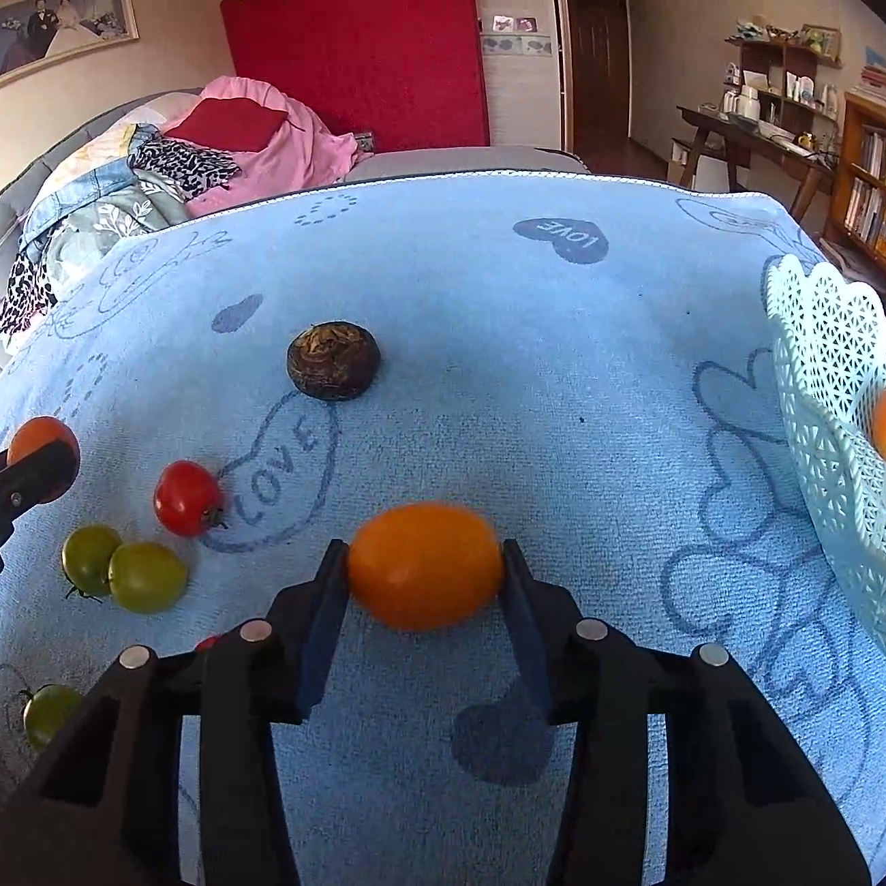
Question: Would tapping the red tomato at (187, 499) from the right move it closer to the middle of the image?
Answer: no

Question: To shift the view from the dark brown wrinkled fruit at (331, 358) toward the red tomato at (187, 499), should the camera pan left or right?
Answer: left

